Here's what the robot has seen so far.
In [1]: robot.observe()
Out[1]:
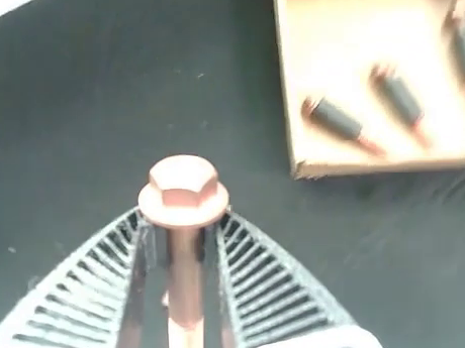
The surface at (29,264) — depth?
about 0.293m
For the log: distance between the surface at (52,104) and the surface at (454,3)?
about 0.317m
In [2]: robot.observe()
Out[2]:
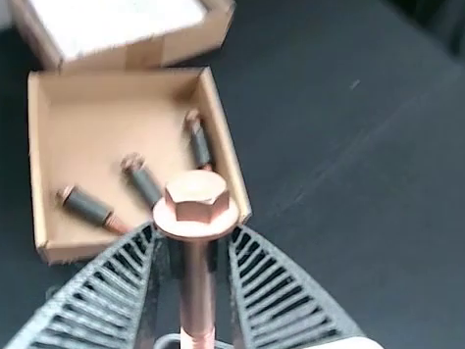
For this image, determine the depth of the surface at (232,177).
about 0.409m
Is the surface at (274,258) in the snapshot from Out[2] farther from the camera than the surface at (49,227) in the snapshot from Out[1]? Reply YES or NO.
NO
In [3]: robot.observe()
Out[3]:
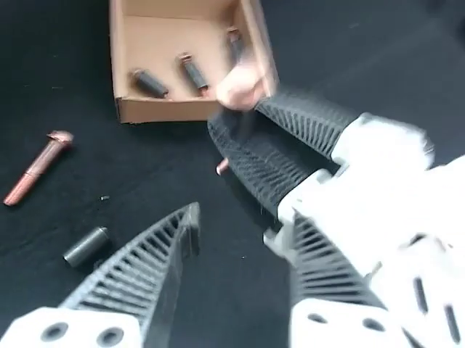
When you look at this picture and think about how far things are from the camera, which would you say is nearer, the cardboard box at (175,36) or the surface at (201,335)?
the surface at (201,335)
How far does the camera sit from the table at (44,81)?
about 0.298m
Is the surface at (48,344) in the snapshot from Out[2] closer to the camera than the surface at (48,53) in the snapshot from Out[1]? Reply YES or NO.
YES
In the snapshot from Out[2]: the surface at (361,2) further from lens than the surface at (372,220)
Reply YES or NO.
YES
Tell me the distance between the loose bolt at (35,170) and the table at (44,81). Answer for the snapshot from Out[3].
about 0.086m
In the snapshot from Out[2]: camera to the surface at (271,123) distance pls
about 0.474m
